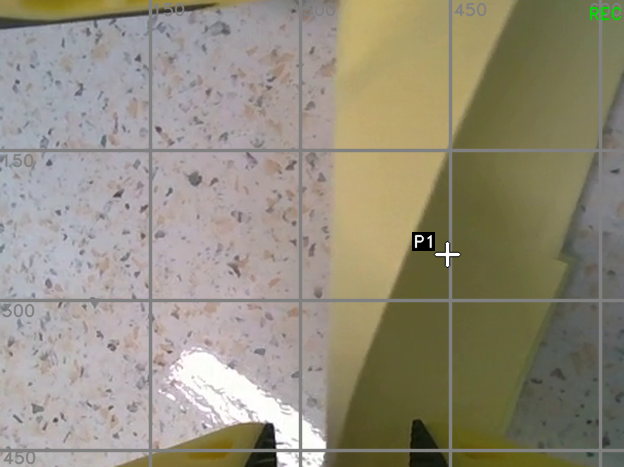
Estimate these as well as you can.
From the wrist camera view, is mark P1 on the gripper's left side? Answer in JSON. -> {"value": false}
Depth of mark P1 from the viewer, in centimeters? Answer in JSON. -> {"value_cm": 10.8}
